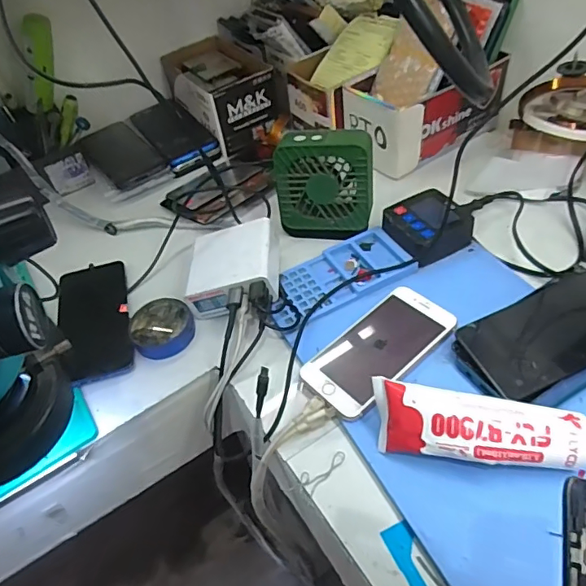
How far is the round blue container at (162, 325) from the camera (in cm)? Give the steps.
Edge pixels: (129, 328), (195, 328)
Real span across the view ≈ 6.5 cm
Span in the image = 195 − 129 = 66 px
Focal length ≈ 490 px
Depth = focal length × real span / span in the image = 490 × 6.5 / 66 = 48.3 cm
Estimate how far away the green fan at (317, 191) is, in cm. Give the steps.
Edge pixels: (323, 129), (323, 238)
Real span across the view ≈ 11.3 cm
Span in the image = 238 − 129 = 109 px
Depth = focal length × real span / span in the image = 490 × 11.3 / 109 = 50.8 cm
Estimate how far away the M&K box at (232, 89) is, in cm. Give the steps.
Edge pixels: (177, 49), (259, 140)
Real span across the view ≈ 18.1 cm
Span in the image = √((259 − 177)² + (140 − 49)²) = 122 px
Depth = focal length × real span / span in the image = 490 × 18.1 / 122 = 72.7 cm
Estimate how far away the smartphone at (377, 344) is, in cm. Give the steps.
Edge pixels: (324, 400), (432, 301)
Real span across the view ≈ 12.5 cm
Span in the image = √((432 − 324)² + (400 − 301)²) = 147 px
Depth = focal length × real span / span in the image = 490 × 12.5 / 147 = 41.7 cm
